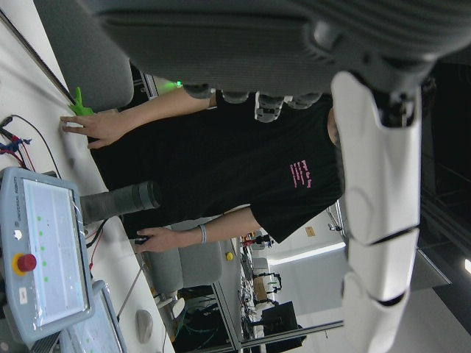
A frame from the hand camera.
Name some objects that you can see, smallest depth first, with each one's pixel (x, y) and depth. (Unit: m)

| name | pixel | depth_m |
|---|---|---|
| dark grey cylinder | [146, 195] | 0.897 |
| grey computer mouse | [143, 319] | 1.142 |
| grey office chair | [87, 59] | 1.279 |

